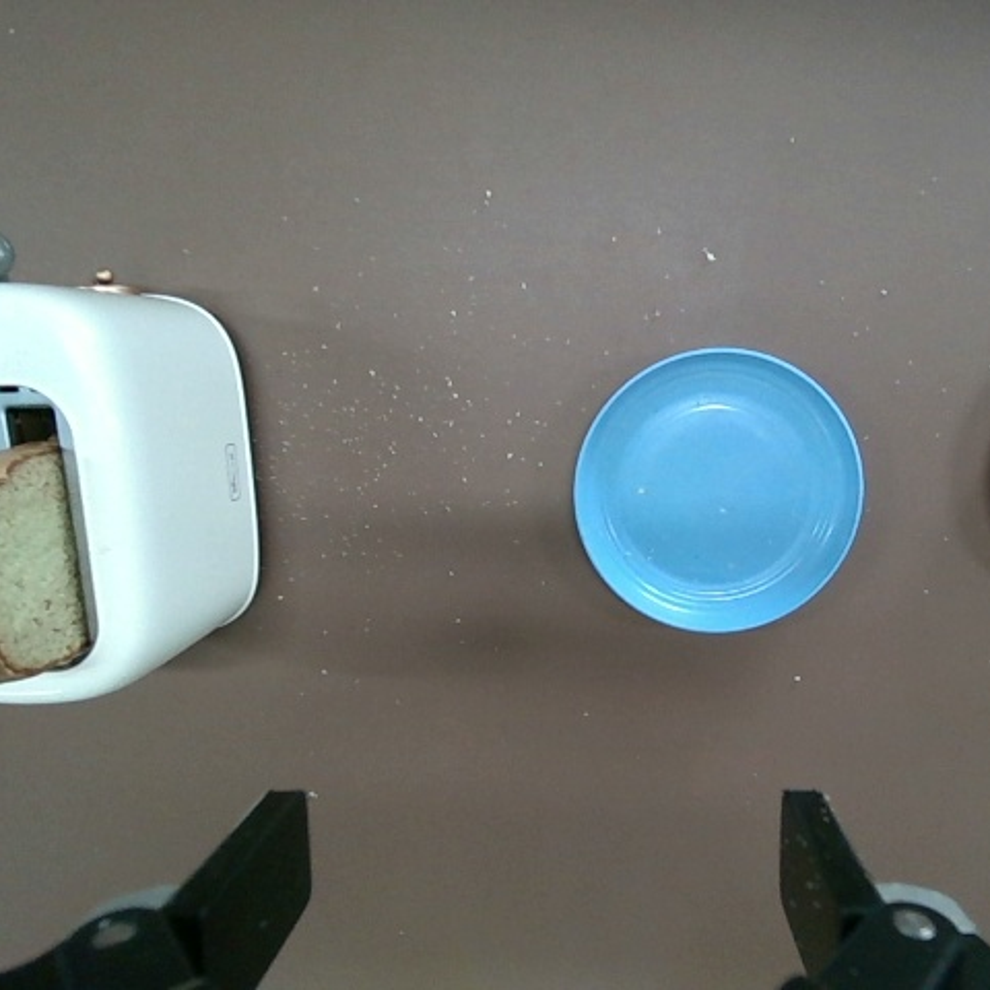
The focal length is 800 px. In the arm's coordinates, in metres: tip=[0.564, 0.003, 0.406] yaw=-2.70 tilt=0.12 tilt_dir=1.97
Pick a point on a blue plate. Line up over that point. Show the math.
Blue plate: at (718, 479)
Spot straight below the gripper: (586, 478)
Offset right in the picture ~ 0.092 m
Offset up in the picture ~ -0.005 m
Picture right, in the arm's axes = (cos(yaw), sin(yaw)) = (cos(-2.70), sin(-2.70)) = (-0.904, -0.427)
Picture up, in the arm's axes = (-sin(yaw), cos(yaw)) = (0.427, -0.904)
Move = offset right * picture right + offset up * picture up = 0.092 * (-0.904, -0.427) + (-0.005) * (0.427, -0.904) = (-0.085, -0.035) m
Goal = tip + move = (0.564, 0.003) + (-0.085, -0.035) = (0.479, -0.032) m
Distance to move = sqrt((-0.085)**2 + (-0.035)**2) = 0.092 m
Already lined up (within 0.02 m)? 0.092 >= 0.02, so no
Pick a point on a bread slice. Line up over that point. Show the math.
Bread slice: at (7, 588)
Spot straight below the gripper: (586, 478)
Offset right in the picture ~ -0.264 m
Offset up in the picture ~ -0.013 m
Picture right, in the arm's axes = (cos(yaw), sin(yaw)) = (cos(-2.70), sin(-2.70)) = (-0.904, -0.427)
Picture up, in the arm's axes = (-sin(yaw), cos(yaw)) = (0.427, -0.904)
Move = offset right * picture right + offset up * picture up = -0.264 * (-0.904, -0.427) + (-0.013) * (0.427, -0.904) = (0.233, 0.124) m
Goal = tip + move = (0.564, 0.003) + (0.233, 0.124) = (0.797, 0.127) m
Distance to move = sqrt(0.233**2 + 0.124**2) = 0.264 m
Already lined up (within 0.02 m)? 0.264 >= 0.02, so no
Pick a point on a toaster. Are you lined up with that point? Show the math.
Toaster: at (122, 372)
Spot straight below the gripper: (586, 478)
Offset right in the picture ~ -0.237 m
Offset up in the picture ~ 0.082 m
Picture right, in the arm's axes = (cos(yaw), sin(yaw)) = (cos(-2.70), sin(-2.70)) = (-0.904, -0.427)
Picture up, in the arm's axes = (-sin(yaw), cos(yaw)) = (0.427, -0.904)
Move = offset right * picture right + offset up * picture up = -0.237 * (-0.904, -0.427) + 0.082 * (0.427, -0.904) = (0.249, 0.027) m
Goal = tip + move = (0.564, 0.003) + (0.249, 0.027) = (0.813, 0.030) m
Distance to move = sqrt(0.249**2 + 0.027**2) = 0.250 m
Lined up (within 0.02 m)? 0.250 >= 0.02, so no
